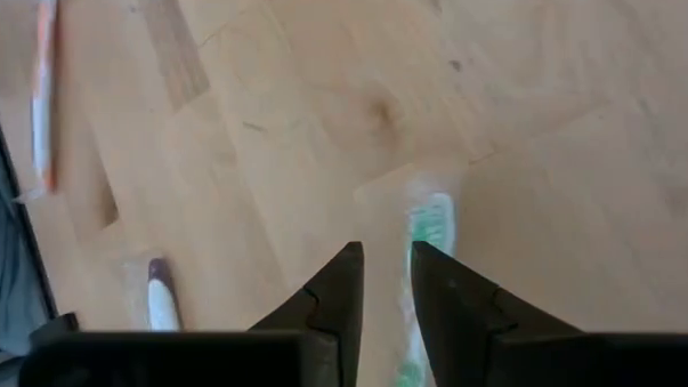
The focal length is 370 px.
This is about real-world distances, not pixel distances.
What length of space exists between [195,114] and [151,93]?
3.8cm

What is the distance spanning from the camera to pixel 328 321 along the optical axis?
0.06 m

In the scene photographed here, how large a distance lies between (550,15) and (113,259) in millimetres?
266

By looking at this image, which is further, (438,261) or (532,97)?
(532,97)

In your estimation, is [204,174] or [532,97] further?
[204,174]

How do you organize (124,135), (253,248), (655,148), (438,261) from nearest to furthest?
(438,261), (655,148), (253,248), (124,135)

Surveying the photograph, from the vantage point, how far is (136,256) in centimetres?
22.7

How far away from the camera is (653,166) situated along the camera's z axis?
11.2cm

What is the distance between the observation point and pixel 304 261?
0.563 ft

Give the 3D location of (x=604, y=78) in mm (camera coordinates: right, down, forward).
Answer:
(83, -37, 116)

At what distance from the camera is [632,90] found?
0.11 metres

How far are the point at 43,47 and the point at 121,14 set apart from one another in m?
0.08

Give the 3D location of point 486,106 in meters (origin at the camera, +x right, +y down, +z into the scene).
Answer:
(0.051, -0.031, 0.132)

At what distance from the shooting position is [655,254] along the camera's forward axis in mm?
113

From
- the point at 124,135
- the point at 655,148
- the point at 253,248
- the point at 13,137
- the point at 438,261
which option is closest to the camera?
the point at 438,261

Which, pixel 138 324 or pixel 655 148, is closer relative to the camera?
pixel 655 148

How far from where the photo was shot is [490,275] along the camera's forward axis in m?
0.14

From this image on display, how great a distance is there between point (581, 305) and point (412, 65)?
0.10 metres

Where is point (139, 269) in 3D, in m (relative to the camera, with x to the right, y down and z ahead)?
(-0.125, 0.047, 0.226)

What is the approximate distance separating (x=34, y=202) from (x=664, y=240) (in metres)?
0.37

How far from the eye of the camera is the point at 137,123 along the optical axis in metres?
0.22

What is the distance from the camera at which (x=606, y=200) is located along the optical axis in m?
0.12
